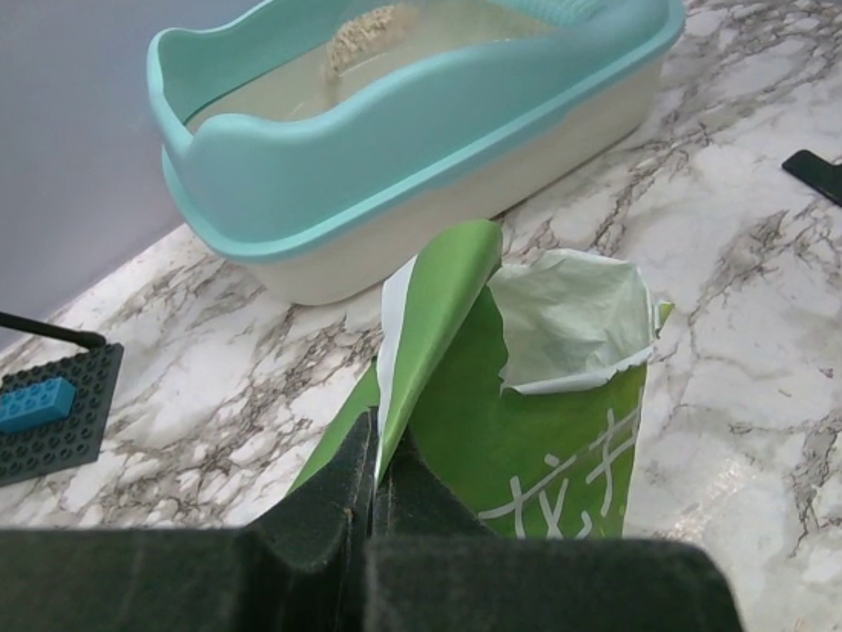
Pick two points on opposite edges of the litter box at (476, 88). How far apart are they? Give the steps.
Actual size: about 46.3 cm
Edge pixels: (170, 192), (683, 19)
Apparent size = sqrt((683 - 170)^2 + (192 - 19)^2) = 541 px
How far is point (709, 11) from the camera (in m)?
0.67
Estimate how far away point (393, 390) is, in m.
0.12
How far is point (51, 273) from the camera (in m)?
0.65
